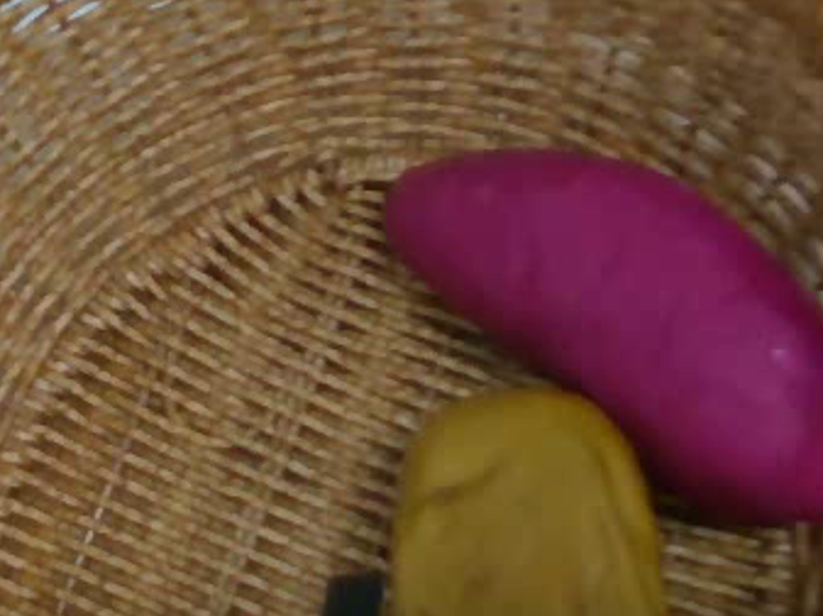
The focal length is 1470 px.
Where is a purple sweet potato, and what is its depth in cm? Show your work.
Position in the image: (636, 326)
Edges: (582, 395), (734, 220)
Size in pixels = √((734 − 582)² + (395 − 220)²) = 232 px
Physical size ≈ 4.2 cm
Depth = focal length × physical size ÷ size in pixels = 1470 × 4.2 ÷ 232 = 26.6 cm
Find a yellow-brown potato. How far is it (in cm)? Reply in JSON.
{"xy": [526, 592], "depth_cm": 24.4}
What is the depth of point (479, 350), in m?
0.318
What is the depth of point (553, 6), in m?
0.306
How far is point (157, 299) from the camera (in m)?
0.335
